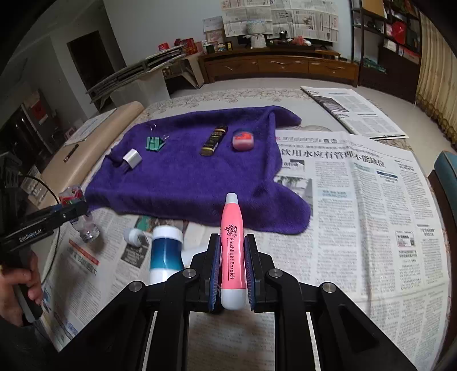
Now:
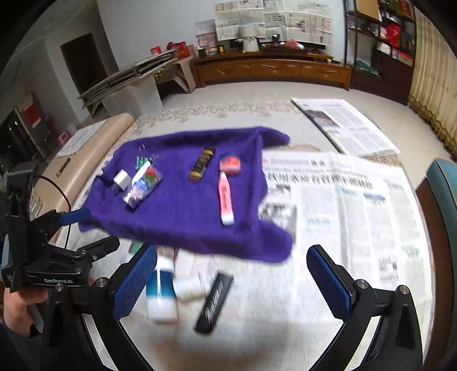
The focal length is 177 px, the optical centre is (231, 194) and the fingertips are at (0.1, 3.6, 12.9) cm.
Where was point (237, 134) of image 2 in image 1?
[249, 114]
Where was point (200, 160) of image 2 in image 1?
[212, 136]
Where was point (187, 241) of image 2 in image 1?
[199, 209]
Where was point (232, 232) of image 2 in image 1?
[247, 197]
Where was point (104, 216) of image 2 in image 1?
[111, 191]
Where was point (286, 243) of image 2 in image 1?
[304, 210]
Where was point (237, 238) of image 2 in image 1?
[253, 203]
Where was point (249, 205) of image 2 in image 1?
[264, 172]
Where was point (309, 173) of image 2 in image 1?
[322, 149]
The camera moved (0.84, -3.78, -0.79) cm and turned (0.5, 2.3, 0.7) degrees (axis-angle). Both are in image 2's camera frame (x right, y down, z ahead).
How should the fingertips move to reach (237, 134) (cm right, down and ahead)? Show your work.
In image 1: (249, 114)
Lens distortion: too large to triangulate
Depth by eye: about 30.6 cm
Right of the camera: about 1.0 cm
Down from the camera: about -10.9 cm
Offset = (right, down, depth) - fingertips = (1.0, -10.9, 30.6) - (0.1, 3.6, 12.9) = (0.9, -14.5, 17.7) cm
If I closed now, would that point be between the fingertips? no
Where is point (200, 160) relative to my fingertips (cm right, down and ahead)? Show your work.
In image 1: (212, 136)
Lens distortion: too large to triangulate
Depth by eye: about 30.2 cm
Right of the camera: about -5.5 cm
Down from the camera: about -6.0 cm
Offset = (right, down, depth) - fingertips = (-5.5, -6.0, 30.2) - (0.1, 3.6, 12.9) = (-5.6, -9.6, 17.3) cm
If I closed now, would that point be between the fingertips? no
